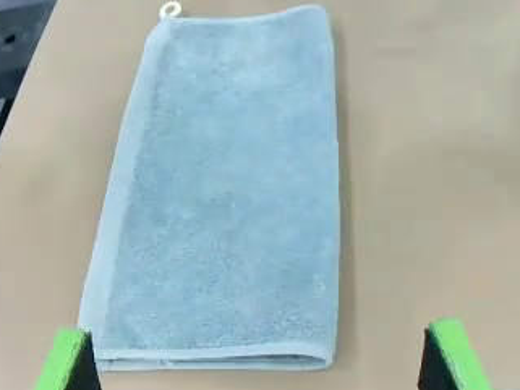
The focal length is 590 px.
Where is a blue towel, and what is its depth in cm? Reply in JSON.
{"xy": [216, 256], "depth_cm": 40.9}
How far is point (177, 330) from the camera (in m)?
0.378
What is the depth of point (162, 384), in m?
0.358
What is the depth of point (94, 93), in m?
0.528
